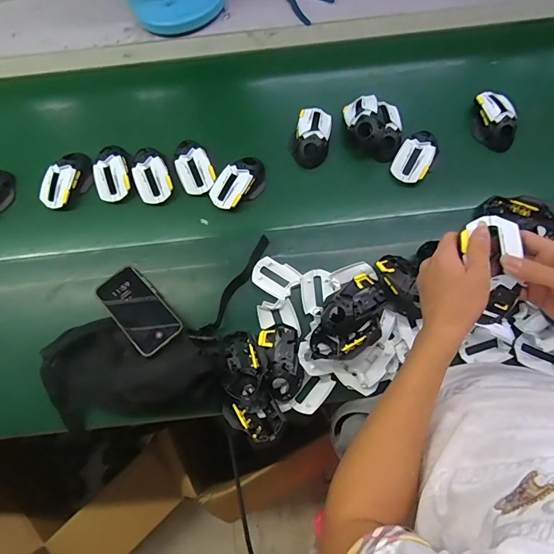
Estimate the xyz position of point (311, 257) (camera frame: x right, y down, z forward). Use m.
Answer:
(0.061, -0.034, 0.692)

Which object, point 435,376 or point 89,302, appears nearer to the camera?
point 435,376

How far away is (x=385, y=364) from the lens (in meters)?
0.613

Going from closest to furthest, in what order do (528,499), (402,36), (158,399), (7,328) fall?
(528,499), (158,399), (7,328), (402,36)

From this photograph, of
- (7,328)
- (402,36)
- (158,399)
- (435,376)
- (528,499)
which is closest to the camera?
(528,499)

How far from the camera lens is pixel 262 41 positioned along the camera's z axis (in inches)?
31.75

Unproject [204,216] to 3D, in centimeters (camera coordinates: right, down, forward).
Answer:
(-13.1, -10.9, 70.5)

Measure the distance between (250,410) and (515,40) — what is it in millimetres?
921

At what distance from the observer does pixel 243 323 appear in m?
0.651

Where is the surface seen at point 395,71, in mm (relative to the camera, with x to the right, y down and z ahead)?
(246, -426, 806)

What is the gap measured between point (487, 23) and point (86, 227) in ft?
2.910

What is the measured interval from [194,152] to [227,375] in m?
0.396

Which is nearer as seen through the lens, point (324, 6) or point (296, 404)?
point (296, 404)

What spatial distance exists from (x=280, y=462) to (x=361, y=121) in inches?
31.31

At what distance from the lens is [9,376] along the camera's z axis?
0.643 meters

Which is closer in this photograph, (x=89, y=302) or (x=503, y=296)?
(x=503, y=296)

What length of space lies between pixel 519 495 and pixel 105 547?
1.203 metres

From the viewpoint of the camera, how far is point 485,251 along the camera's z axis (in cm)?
40.3

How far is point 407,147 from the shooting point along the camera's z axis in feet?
2.309

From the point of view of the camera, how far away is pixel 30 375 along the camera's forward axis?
2.113ft

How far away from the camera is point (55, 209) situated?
710 millimetres

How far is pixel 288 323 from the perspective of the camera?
2.107 feet

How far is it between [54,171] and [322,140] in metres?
0.490
